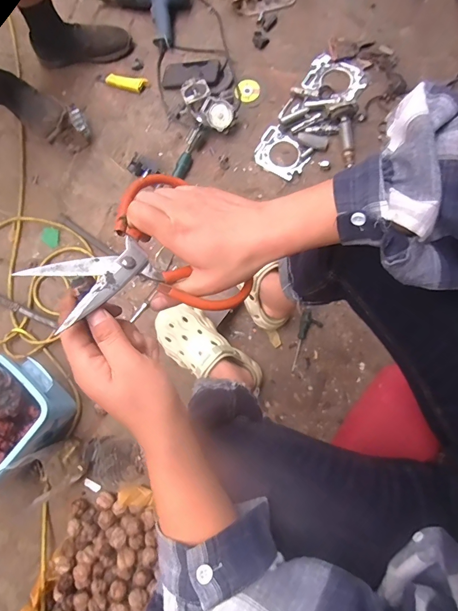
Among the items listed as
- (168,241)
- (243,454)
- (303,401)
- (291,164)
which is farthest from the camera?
(291,164)

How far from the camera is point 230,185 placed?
887 mm

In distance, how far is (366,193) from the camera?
0.290 metres

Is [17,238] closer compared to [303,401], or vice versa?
[303,401]

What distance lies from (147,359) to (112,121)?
87.0 cm

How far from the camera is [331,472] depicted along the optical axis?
0.376 meters

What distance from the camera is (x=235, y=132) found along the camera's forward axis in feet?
2.985

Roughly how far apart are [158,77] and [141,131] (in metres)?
0.139

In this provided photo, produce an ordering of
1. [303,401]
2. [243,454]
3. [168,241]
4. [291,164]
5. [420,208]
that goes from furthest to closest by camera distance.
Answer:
[291,164], [303,401], [243,454], [168,241], [420,208]

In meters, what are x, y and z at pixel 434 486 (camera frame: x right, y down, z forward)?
(0.245, 0.216, 0.424)

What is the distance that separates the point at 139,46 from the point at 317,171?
569mm

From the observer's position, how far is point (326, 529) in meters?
0.344

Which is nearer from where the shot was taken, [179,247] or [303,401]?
[179,247]

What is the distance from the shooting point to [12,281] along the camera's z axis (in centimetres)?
91.6

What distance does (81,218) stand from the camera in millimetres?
934

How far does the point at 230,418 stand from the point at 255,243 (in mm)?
188

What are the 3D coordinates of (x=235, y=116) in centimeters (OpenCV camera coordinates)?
(1.6, -45.3, 89.7)

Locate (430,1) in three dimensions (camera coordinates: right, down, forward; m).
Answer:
(0.459, -0.691, 0.846)

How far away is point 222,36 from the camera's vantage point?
36.79 inches

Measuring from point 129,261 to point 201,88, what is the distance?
2.384ft

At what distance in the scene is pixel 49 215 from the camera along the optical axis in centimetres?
93.5

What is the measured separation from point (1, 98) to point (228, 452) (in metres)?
0.940

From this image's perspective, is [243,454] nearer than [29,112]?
Yes
